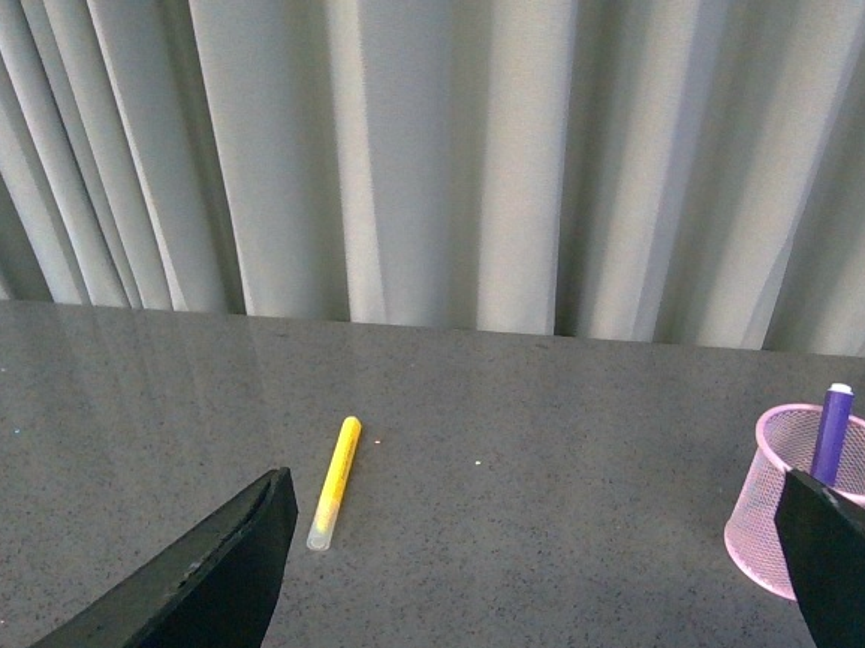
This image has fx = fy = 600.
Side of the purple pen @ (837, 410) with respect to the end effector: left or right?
right
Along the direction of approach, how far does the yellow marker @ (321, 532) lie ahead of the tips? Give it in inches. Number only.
8.7
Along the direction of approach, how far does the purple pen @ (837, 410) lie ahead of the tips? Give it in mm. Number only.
232
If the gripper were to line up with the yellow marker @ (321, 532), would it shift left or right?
left
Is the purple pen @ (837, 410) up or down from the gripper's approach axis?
down
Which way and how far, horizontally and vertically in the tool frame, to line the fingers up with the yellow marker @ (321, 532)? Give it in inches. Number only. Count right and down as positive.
[-4.5, 9.2]
